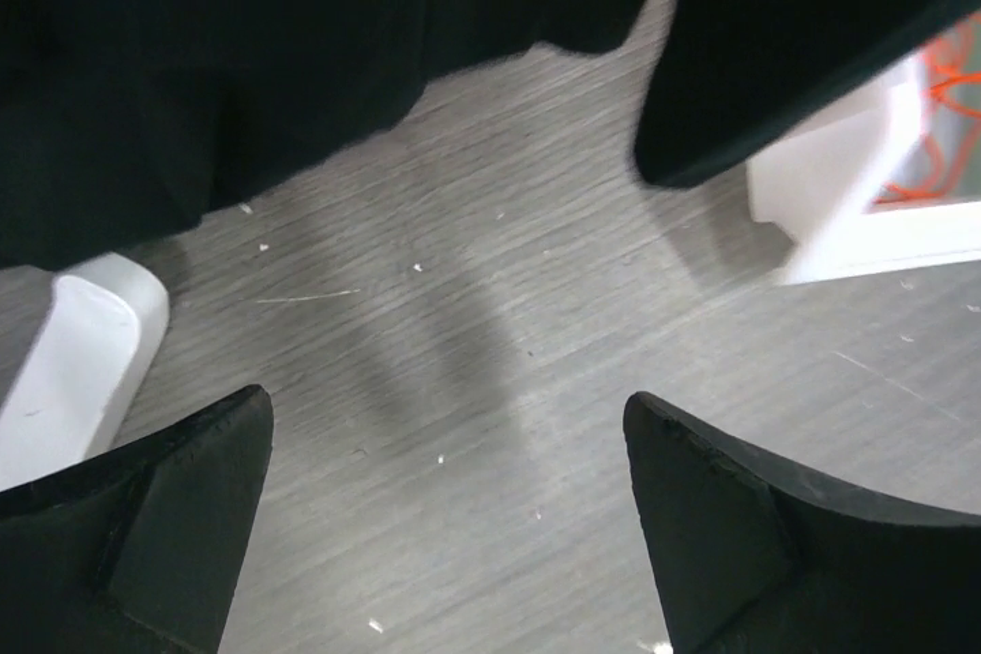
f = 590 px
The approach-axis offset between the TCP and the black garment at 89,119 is 6.4 cm.
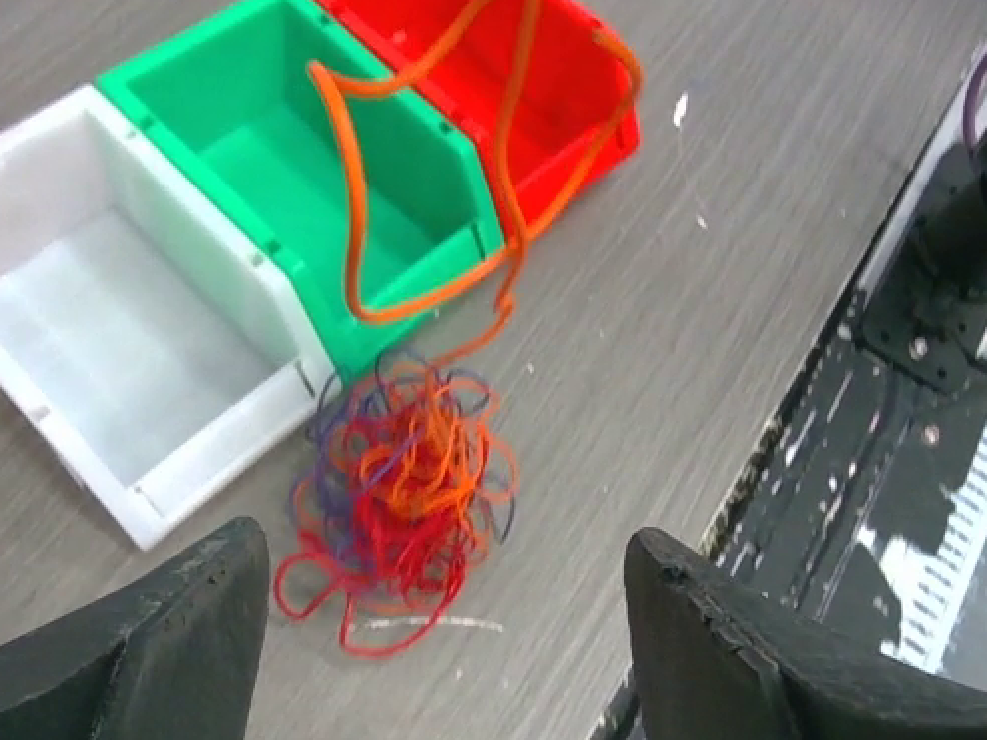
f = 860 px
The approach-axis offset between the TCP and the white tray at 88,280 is 26.6 cm.
